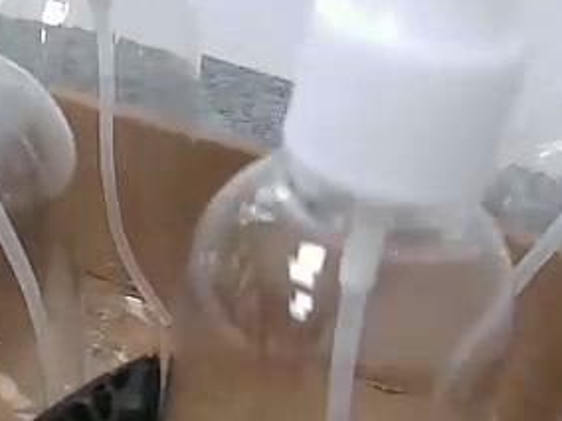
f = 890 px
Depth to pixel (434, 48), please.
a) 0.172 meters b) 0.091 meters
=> b
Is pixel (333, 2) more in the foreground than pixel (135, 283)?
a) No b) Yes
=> b
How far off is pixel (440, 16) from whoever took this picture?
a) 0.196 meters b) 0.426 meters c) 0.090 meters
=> c
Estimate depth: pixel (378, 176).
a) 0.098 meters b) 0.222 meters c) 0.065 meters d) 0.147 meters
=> a
